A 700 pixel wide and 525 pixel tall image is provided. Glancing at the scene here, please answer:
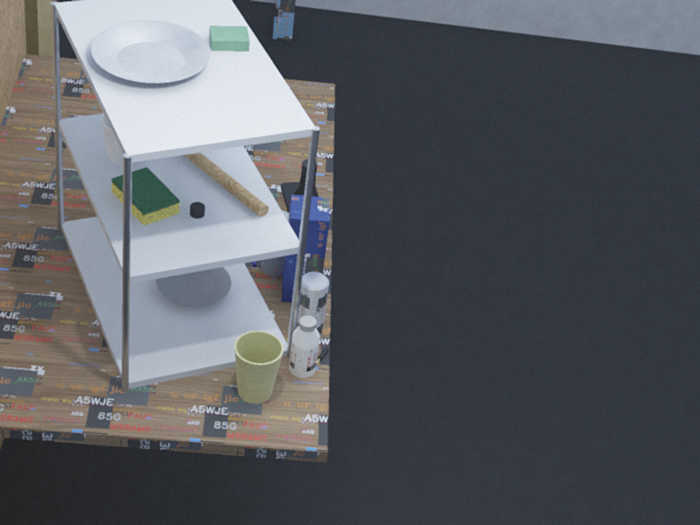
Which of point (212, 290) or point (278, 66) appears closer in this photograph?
point (212, 290)

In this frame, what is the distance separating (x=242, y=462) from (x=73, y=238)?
939 millimetres

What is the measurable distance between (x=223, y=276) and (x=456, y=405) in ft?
3.899

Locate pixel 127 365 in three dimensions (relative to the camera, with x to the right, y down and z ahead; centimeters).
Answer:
(-39.0, 18.0, 241.6)

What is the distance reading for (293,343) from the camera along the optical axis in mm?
2498

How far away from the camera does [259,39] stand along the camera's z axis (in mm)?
5012

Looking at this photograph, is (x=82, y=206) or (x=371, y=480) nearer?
(x=82, y=206)

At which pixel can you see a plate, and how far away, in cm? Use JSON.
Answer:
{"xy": [196, 287], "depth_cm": 266.6}

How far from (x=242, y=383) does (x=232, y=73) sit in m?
0.544

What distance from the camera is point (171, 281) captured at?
8.751 ft

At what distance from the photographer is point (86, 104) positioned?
10.271ft

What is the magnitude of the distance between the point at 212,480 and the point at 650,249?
167.5 centimetres

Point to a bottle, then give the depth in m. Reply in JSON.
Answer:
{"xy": [304, 348], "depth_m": 2.488}

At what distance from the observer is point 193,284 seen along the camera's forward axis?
8.762 feet

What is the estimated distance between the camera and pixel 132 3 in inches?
97.92

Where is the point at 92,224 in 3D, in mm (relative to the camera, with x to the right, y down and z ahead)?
(-520, -77, 2783)

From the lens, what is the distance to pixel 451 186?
14.594 ft

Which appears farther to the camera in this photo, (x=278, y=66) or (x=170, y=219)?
(x=278, y=66)

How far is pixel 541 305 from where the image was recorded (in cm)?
404.3
